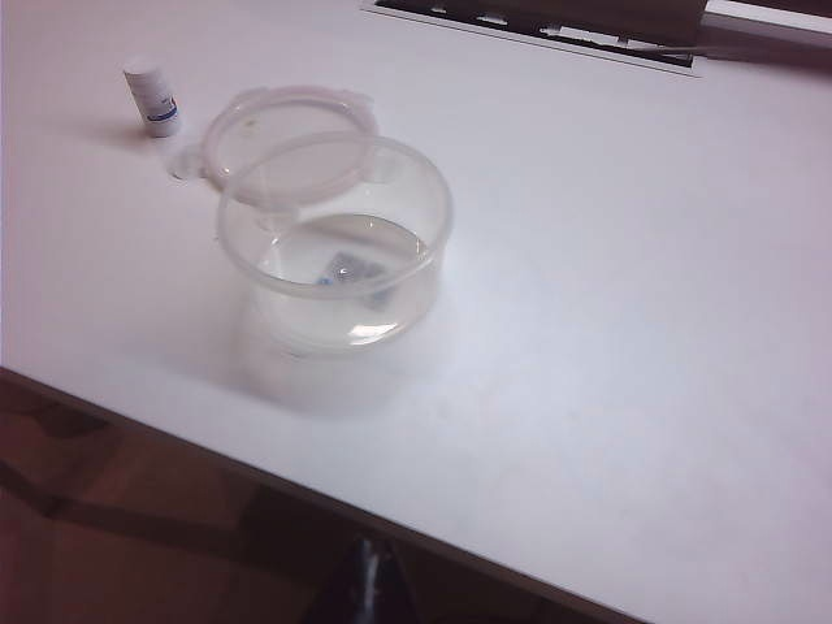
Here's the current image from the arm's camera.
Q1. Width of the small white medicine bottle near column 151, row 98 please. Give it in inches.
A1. About 1.3 in, judging by the image.

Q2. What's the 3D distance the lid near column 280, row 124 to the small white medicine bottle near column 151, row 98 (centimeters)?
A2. The distance is about 11.3 cm.

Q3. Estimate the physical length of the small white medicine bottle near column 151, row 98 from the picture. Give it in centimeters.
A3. 6.6 cm end to end.

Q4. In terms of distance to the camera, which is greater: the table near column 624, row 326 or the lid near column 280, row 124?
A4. That would be the lid.

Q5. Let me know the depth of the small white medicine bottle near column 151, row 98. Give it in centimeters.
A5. Depth: 52.5 cm.

